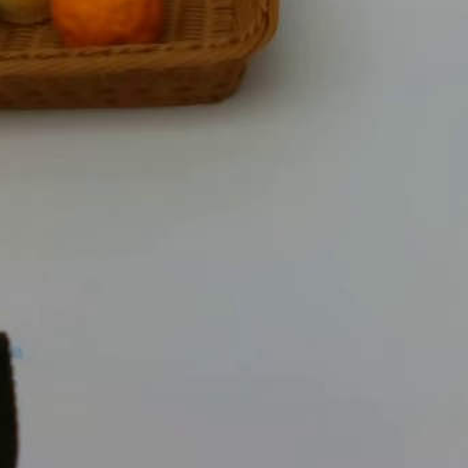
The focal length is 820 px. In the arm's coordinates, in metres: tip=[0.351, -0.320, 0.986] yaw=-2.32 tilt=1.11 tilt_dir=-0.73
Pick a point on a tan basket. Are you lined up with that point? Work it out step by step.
Tan basket: at (243, 29)
Going straight down, the gripper lands: below the image
Gap right in the image ≈ -0.002 m
Gap up in the image ≈ 0.365 m
Image right, in the arm's axes = (cos(yaw), sin(yaw)) = (cos(-2.32), sin(-2.32)) = (-0.681, -0.732)
Image up, in the arm's axes = (-sin(yaw), cos(yaw)) = (0.732, -0.681)
Move = gap right × image right + gap up × image up = -0.002 × (-0.681, -0.732) + 0.365 × (0.732, -0.681) = (0.269, -0.247) m
Target = tip + move = (0.351, -0.320) + (0.269, -0.247) = (0.620, -0.567) m
Length of the move = √(0.269² + (-0.247)²) = 0.365 m
Lined up (within 0.02 m)? 0.365 ≥ 0.02, so no
